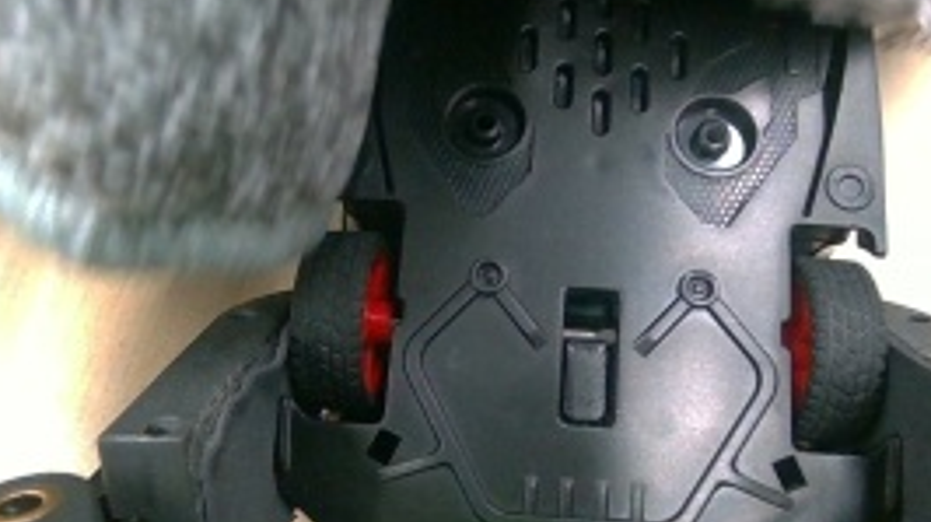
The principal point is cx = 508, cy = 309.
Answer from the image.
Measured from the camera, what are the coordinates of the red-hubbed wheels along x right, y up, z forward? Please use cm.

(-1.8, -0.2, 8.1)

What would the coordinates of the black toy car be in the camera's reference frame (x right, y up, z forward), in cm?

(0.9, 0.9, 8.3)

